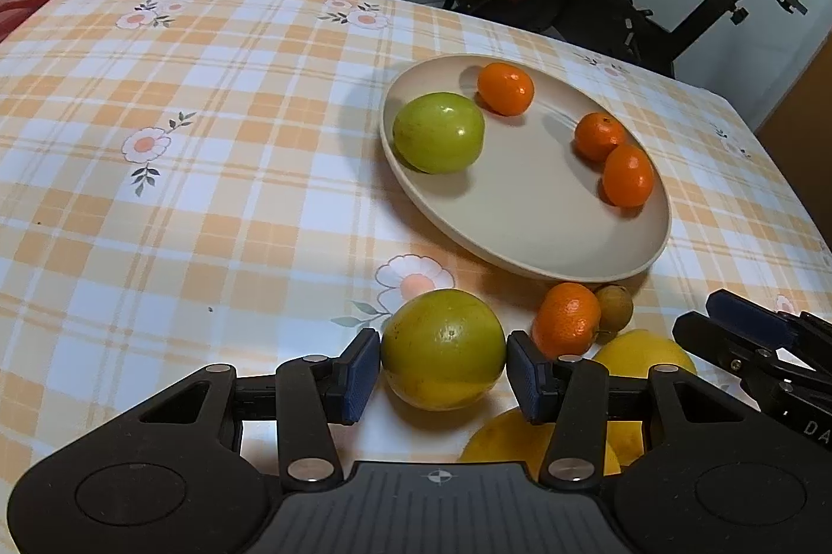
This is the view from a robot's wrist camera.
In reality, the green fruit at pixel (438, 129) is 5 cm wide.
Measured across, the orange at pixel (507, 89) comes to 4 cm.
